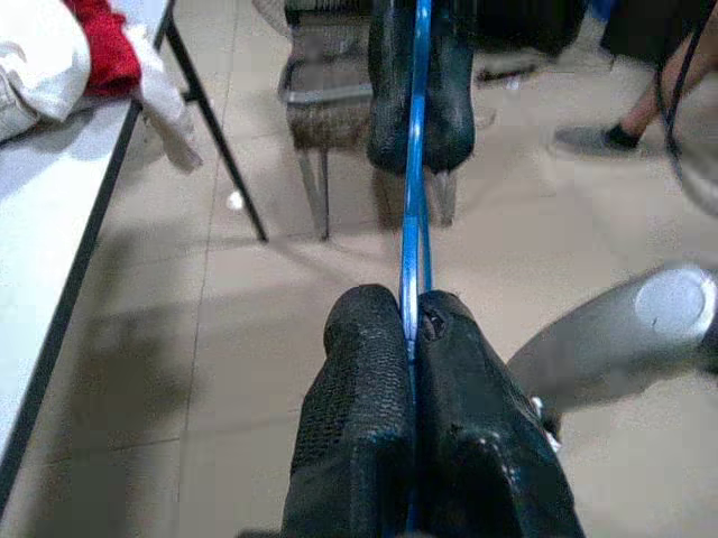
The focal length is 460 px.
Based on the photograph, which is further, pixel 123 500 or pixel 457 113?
pixel 123 500

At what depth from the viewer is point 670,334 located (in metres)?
0.330

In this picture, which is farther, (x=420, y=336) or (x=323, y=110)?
(x=323, y=110)

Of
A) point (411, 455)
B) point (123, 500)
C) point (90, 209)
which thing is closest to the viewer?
point (411, 455)

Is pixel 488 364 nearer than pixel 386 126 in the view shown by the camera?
Yes

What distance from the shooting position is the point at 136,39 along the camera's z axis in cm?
53.0

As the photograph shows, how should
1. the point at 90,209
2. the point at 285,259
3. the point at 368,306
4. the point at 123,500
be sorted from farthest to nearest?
1. the point at 285,259
2. the point at 123,500
3. the point at 90,209
4. the point at 368,306

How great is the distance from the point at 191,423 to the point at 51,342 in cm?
68.7

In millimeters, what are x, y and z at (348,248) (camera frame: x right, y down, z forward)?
(-31, -57, 1200)

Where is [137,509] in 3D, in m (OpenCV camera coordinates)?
(-0.429, 0.462, 0.875)

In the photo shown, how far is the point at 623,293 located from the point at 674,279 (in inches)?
1.60

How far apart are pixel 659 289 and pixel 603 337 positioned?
0.188 feet

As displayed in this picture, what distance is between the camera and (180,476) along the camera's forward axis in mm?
901

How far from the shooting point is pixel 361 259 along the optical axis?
117.6 centimetres

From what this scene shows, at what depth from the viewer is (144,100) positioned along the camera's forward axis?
54.1 centimetres

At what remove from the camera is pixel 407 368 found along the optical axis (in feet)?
0.232

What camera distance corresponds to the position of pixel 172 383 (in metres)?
1.012

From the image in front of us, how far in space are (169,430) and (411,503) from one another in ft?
3.350

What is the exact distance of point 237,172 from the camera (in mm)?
1160

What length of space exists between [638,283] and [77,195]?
1.604 ft

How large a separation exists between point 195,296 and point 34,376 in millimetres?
854

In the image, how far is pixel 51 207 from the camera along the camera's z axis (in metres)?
0.401

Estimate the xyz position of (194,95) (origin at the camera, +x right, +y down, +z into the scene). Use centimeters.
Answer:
(-36.6, -38.7, 100.4)
